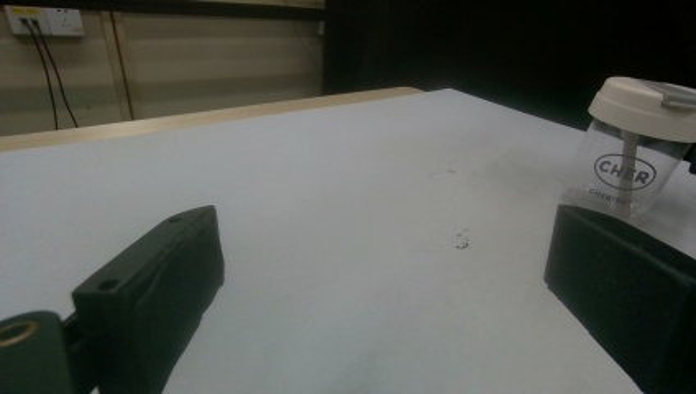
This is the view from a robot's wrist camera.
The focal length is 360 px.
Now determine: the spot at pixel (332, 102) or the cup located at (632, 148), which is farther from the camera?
the spot at pixel (332, 102)
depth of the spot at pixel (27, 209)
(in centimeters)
25.1 centimeters
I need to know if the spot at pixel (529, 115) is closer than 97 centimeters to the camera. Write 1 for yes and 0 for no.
1
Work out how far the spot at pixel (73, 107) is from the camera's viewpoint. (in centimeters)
122.0 centimeters
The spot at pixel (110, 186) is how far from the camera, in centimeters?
28.5 centimeters
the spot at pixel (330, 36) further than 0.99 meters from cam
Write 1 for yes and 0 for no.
1
